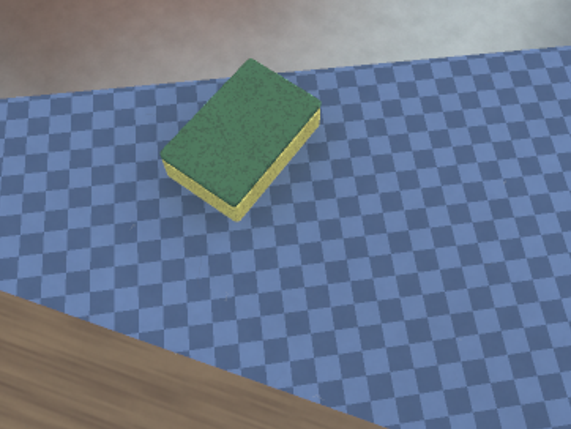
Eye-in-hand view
Q1. the depth at the sponge near [242, 139]? Use cm. Return JSON.
A1. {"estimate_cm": 40.9}

Q2. Relative to the camera, is pixel [338, 29] farther off than pixel [325, 278]? Return JSON.
A2. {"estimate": true}

Q3. Nearer to camera: pixel [215, 418], or pixel [164, 87]? Return JSON.
A3. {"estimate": "pixel [215, 418]"}

Q4. how far is it pixel [338, 29] to the sponge near [242, 139]
Use cm. Return JSON.
A4. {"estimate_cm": 122.6}

Q5. How far from the camera would you say pixel [65, 126] is? Use cm. Return JSON.
A5. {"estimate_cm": 44.8}

